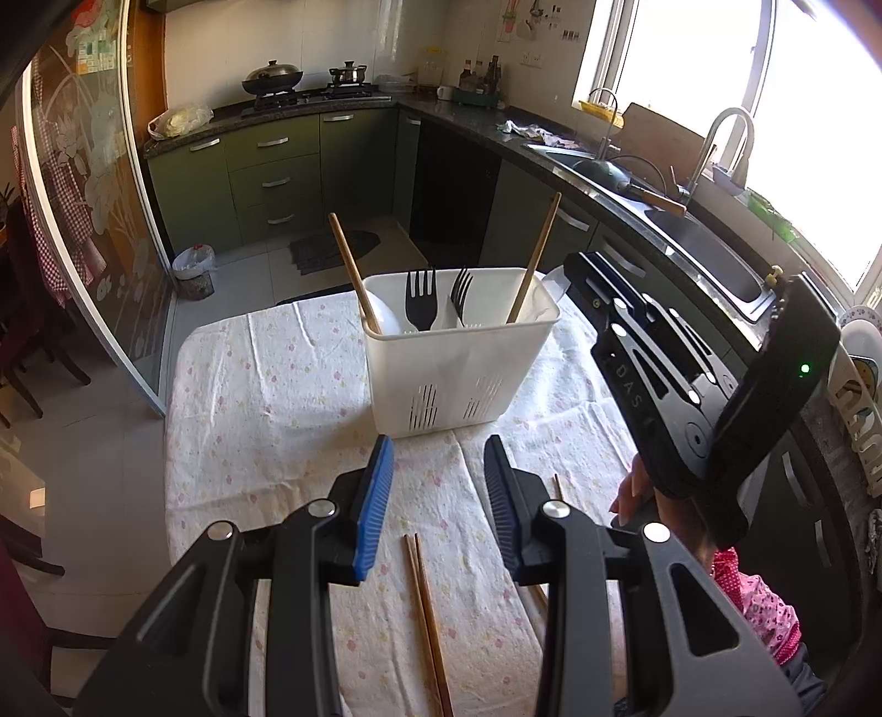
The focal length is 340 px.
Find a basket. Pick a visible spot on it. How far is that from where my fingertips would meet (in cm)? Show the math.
Where the fingertips would meet: pixel (437, 451), depth ≈ 13.1 cm
Basket: pixel (439, 379), depth ≈ 26.1 cm
Forward = object depth - fingertip depth = 26.1 - 13.1 = 13.0 cm
Right of the fingertips ≈ 0.2 cm
Down from the fingertips ≈ -2.2 cm
Total distance = sqrt(forward^2 + right^2 + down^2) = sqrt(13.0^2 + 0.2^2 + (-2.2)^2) = 13.2 cm
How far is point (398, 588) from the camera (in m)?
0.244
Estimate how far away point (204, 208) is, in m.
1.281
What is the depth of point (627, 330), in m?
0.150
